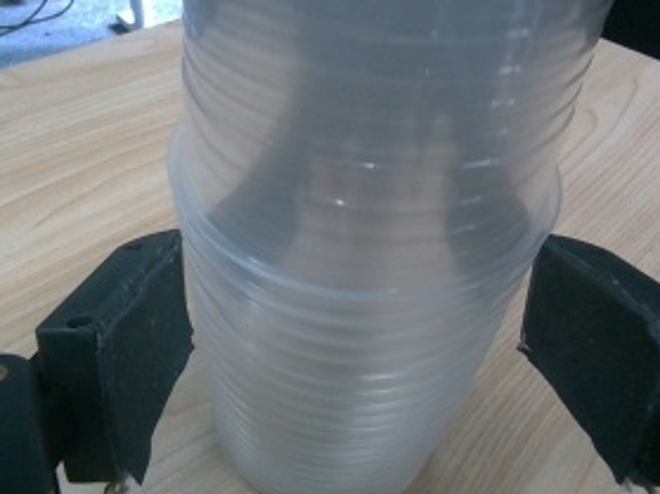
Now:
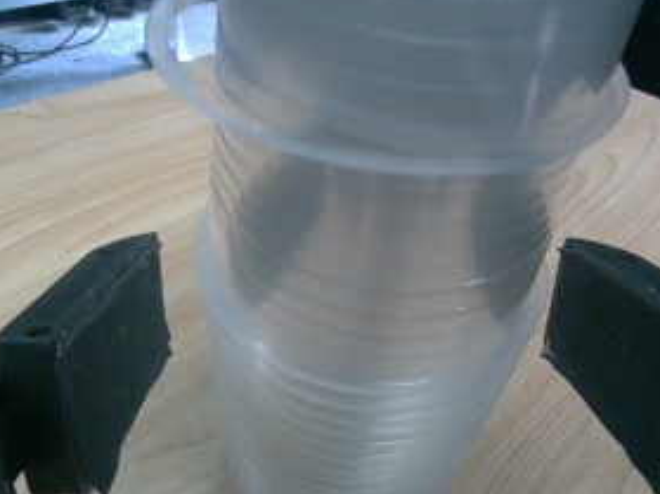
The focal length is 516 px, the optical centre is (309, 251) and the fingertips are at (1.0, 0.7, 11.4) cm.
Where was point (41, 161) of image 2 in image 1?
[7, 133]
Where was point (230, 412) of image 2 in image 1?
[217, 372]
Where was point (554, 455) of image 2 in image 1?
[538, 407]
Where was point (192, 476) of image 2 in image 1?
[175, 444]
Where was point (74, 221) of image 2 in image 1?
[44, 192]
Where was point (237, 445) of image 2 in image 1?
[226, 407]
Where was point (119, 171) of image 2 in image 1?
[90, 140]
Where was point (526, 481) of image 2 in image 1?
[510, 434]
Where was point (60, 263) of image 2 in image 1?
[31, 237]
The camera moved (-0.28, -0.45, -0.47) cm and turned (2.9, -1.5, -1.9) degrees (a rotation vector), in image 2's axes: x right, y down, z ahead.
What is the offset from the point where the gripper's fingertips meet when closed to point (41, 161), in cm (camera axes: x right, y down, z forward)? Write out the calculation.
Same point in image 1: (7, 133)
Lens distortion: small
Corrected for the turn = (7, 133) rotated by (-2.9, 1.5, 1.9) degrees = (31, 152)
Shift in x = 31 - 41 = -10 px
Pixels from centre = 31 - 309 = -278 px
Depth = (focal length * move right - pixels from centre * move ahead) / shift = (516 * (-0.28) - (-278) * (-0.47)) / (-10) = (-144.48 - 130.66) / (-10) = -275.14 / (-10) = 27.5 cm
Right of the camera = (x - centre x) * depth / focal length = (41 - 309) * 27.5 / 516 = -14.3 cm
Down from the camera = (y - centre y) * depth / focal length = (161 - 251) * 27.5 / 516 = -4.8 cm
From the fingertips = (right, down, depth) - fingertips = (-14.3, -4.8, 27.5) - (1.0, 0.7, 11.4) = (-15.3, -5.5, 16.1) cm
Between the fingers? no
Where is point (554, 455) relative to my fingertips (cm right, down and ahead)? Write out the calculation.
Same point in image 1: (538, 407)
Lens distortion: small
Corrected for the turn = (538, 407) rotated by (-2.9, 1.5, 1.9) degrees = (553, 446)
Shift in y = 446 - 455 = -9 px, too small to triangulate
Estimated depth: about 17.2 cm
Right of the camera = (x - centre x) * depth / focal length = (554 - 309) * 17.2 / 516 = 8.2 cm
Down from the camera = (y - centre y) * depth / focal length = (455 - 251) * 17.2 / 516 = 6.8 cm
From the fingertips = (right, down, depth) - fingertips = (8.2, 6.8, 17.2) - (1.0, 0.7, 11.4) = (7.2, 6.1, 5.8) cm
Between the fingers? no
